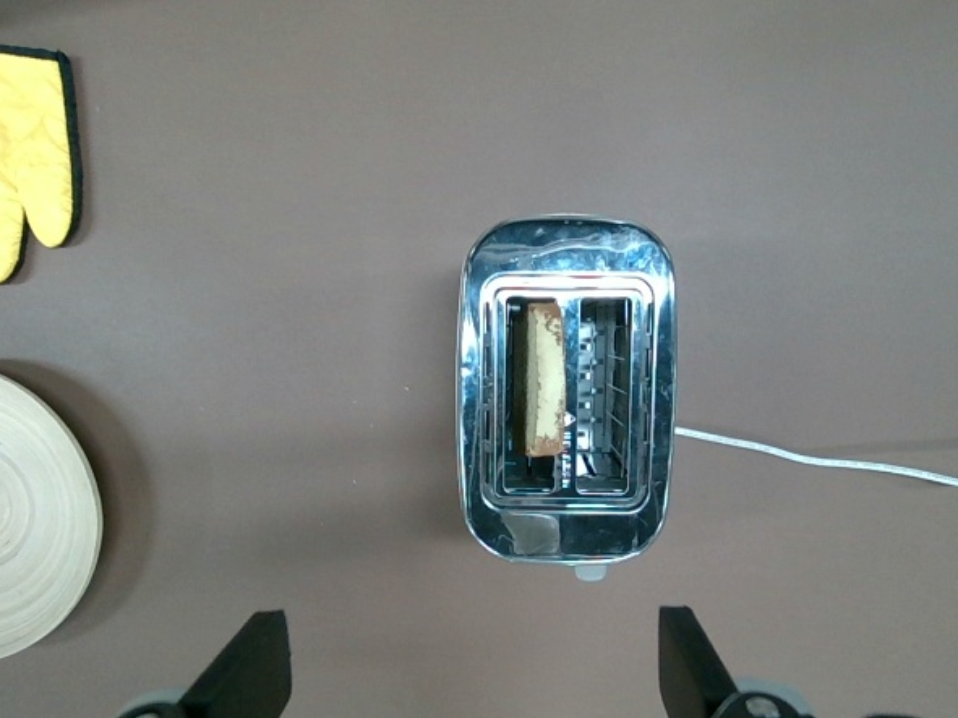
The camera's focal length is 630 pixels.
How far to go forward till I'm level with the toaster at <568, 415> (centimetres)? around 27.0 cm
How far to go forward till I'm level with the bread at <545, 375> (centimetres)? around 24.7 cm
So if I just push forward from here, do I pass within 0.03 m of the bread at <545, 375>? no
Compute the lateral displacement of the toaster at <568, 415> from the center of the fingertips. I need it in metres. right by 0.049 m
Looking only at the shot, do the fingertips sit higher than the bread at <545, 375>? no
